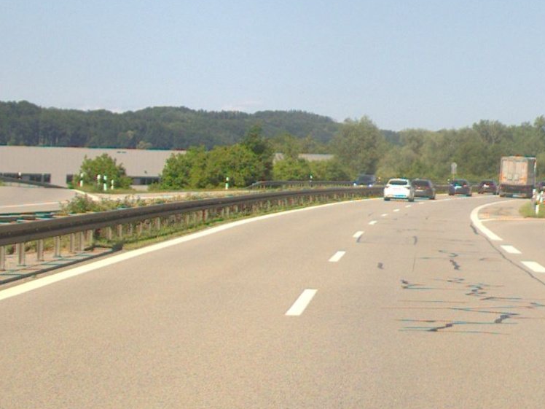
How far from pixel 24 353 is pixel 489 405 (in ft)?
17.2

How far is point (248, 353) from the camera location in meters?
21.3

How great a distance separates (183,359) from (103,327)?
4.13 meters

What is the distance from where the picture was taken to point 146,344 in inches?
867

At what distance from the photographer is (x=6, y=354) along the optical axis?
2072 cm

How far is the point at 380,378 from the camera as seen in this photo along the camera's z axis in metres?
19.2

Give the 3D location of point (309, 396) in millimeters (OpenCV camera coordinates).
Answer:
(253, 1326, 17327)

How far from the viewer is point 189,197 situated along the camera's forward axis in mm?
60474

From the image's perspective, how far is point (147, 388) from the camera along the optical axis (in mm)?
17686

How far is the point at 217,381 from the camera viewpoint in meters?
18.4

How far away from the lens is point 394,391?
17942 mm

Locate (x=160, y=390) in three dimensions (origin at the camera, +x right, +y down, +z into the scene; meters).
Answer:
(-0.79, 1.30, 17.69)

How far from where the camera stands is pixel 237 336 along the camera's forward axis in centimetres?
2360

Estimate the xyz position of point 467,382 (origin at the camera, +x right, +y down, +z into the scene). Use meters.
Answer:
(1.46, 1.33, 18.71)
